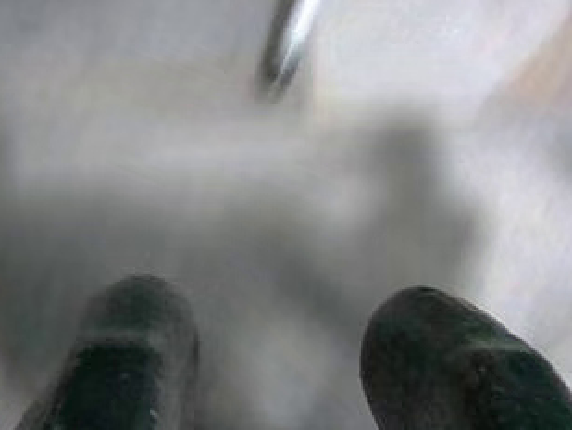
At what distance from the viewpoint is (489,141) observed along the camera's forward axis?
28.60 inches

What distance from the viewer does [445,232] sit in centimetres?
69.9

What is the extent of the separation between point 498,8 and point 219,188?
33.6 cm

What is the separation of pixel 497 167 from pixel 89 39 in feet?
1.317

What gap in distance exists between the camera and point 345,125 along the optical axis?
702 mm

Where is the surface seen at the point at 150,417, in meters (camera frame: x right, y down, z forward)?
(-0.012, 0.017, 0.063)

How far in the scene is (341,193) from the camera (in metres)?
0.687

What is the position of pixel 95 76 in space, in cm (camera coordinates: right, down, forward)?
(-17.6, -12.8, 68.9)

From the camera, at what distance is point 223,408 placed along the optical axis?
0.625 meters

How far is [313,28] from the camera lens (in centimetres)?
72.2

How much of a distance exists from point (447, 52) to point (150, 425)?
2.351 ft

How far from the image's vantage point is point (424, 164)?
708 millimetres

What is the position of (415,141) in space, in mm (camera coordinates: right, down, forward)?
(120, -68, 711)

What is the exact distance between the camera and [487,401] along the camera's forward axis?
0.069m

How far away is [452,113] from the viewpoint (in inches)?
28.53
